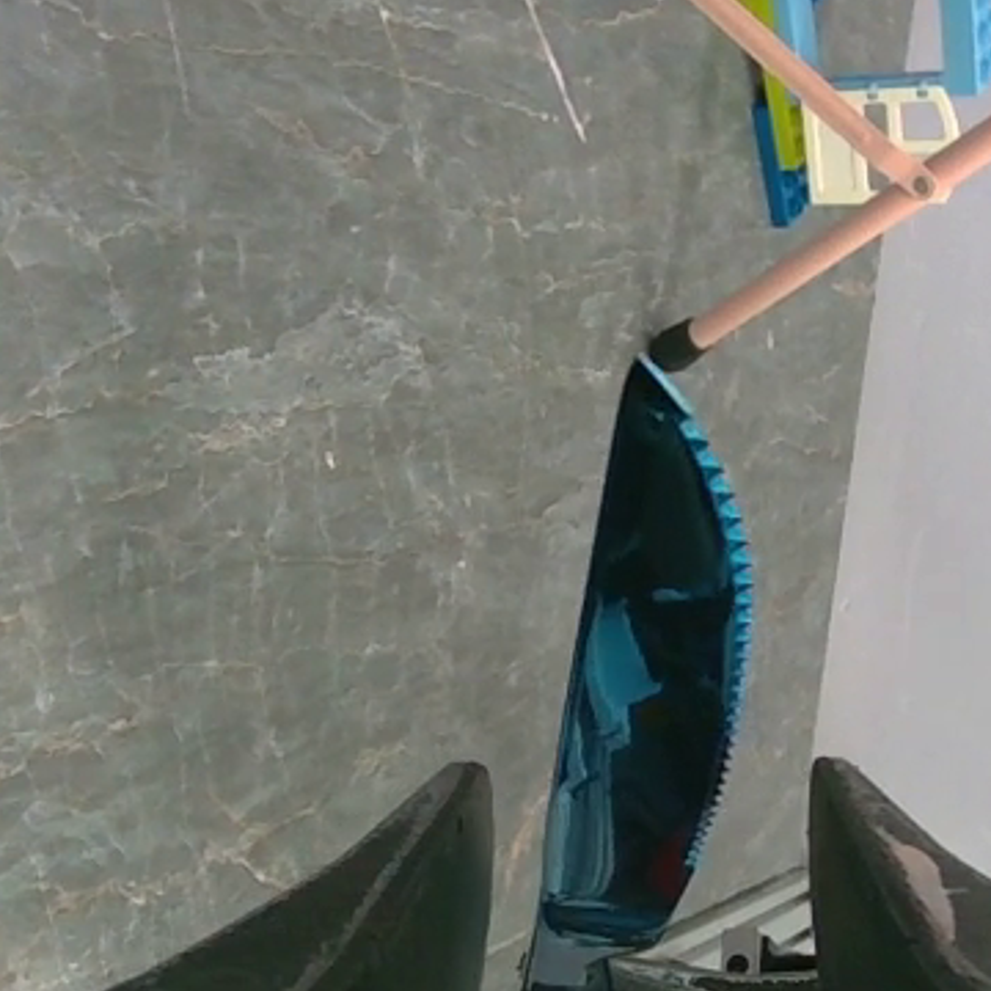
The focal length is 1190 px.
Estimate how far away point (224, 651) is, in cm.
36.3
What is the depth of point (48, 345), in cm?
30.0
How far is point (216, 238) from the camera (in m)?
0.338
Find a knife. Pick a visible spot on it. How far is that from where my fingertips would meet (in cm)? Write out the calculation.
Where the fingertips would meet: pixel (644, 791), depth ≈ 14.9 cm
Knife: pixel (659, 640), depth ≈ 16.3 cm
Ahead = object depth − fingertip depth = 16.3 − 14.9 = 1.4 cm
Right of the fingertips ≈ 0.2 cm
Down from the fingertips ≈ -1.9 cm
Total distance = √(ahead² + right² + down²) = √(1.4² + 0.2² + (-1.9)²) = 2.4 cm
